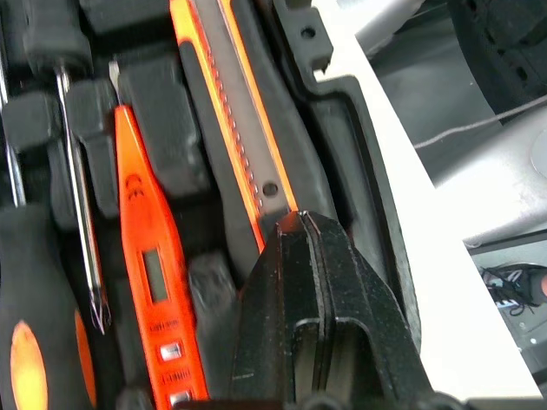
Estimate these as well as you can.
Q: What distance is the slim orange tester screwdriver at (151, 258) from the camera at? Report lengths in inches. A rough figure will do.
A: 4
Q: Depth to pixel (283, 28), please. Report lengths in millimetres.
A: 108
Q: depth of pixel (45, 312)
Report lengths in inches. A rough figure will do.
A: 4
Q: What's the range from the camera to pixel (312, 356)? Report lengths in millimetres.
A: 61
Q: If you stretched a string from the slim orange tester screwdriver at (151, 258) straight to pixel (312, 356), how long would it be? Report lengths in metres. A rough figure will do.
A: 0.06
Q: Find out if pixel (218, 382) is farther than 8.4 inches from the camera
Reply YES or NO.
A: NO
